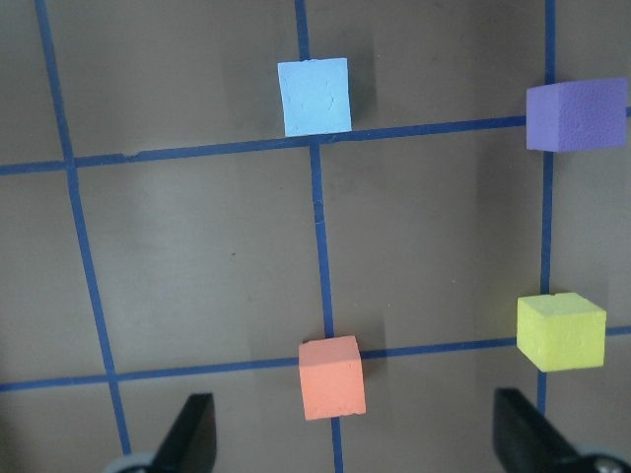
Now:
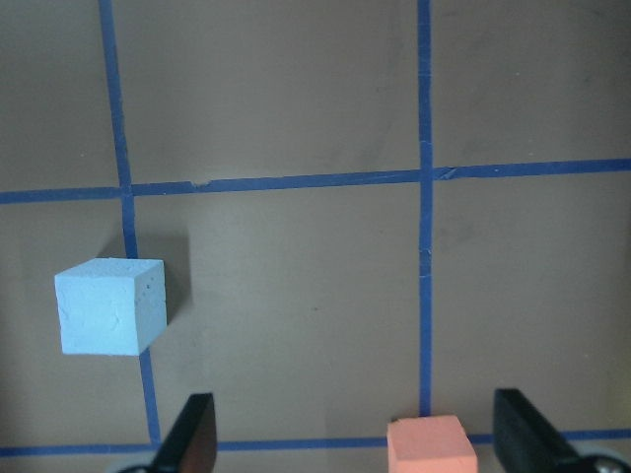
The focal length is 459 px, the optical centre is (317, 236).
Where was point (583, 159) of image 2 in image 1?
[436, 122]
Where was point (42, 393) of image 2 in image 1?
[12, 337]
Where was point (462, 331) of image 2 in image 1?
[353, 266]
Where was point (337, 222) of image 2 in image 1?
[245, 181]
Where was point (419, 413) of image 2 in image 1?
[325, 335]
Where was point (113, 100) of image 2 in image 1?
[54, 88]
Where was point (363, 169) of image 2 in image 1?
[262, 138]
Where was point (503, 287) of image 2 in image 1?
[382, 228]
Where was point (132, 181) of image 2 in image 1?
[74, 155]
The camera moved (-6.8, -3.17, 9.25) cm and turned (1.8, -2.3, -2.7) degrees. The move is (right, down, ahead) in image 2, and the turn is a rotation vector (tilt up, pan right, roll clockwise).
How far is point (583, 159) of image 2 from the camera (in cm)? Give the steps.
Match in image 1: (436, 122)
Lens distortion: small
Without the rotation = (436, 122) rotated by (-1.8, 2.3, 2.7) degrees = (460, 142)
Parallax in x = 460 − 583 = -123 px
Pixels from centre = 460 − 317 = 143 px
Depth = (focal length × move right − pixels from centre × move ahead) / parallax = (459 × (-6.8) − 143 × 9.25) / (-123) = (-3121.2 − 1322.75) / (-123) = -4443.95 / (-123) = 36.1 cm
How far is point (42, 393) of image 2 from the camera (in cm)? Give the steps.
Match in image 1: (12, 337)
Lens distortion: small
Without the rotation = (12, 337) rotated by (-1.8, 2.3, 2.7) degrees = (31, 336)
Parallax in y = 336 − 393 = -57 px
Pixels from centre = 336 − 236 = 100 px
Depth = (focal length × move down − pixels from centre × move ahead) / parallax = (459 × (-3.17) − 100 × 9.25) / (-57) = (-1455.03 − 925) / (-57) = -2380.03 / (-57) = 41.8 cm
